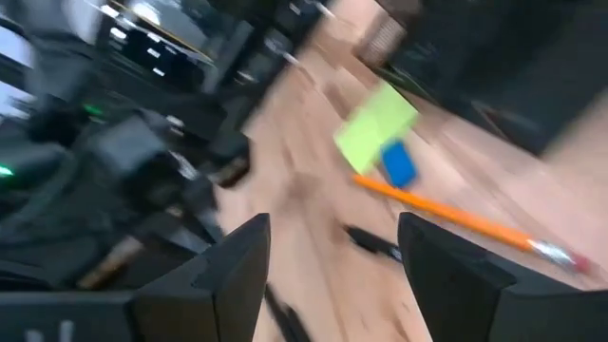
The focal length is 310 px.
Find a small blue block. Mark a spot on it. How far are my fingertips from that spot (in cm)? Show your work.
Where the fingertips would meet: at (338, 225), depth ≈ 10.9 cm
Small blue block: at (397, 161), depth ≈ 24.6 cm
Ahead = object depth − fingertip depth = 24.6 − 10.9 = 13.7 cm
Right of the fingertips ≈ 6.0 cm
Down from the fingertips ≈ -2.7 cm
Total distance = √(ahead² + right² + down²) = √(13.7² + 6.0² + (-2.7)²) = 15.2 cm
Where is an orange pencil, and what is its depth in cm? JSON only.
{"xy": [505, 234], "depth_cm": 16.2}
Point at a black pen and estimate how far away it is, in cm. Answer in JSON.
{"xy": [364, 238], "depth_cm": 24.0}
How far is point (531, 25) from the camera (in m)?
0.207
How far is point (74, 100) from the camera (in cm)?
25.5
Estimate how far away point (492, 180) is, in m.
0.185
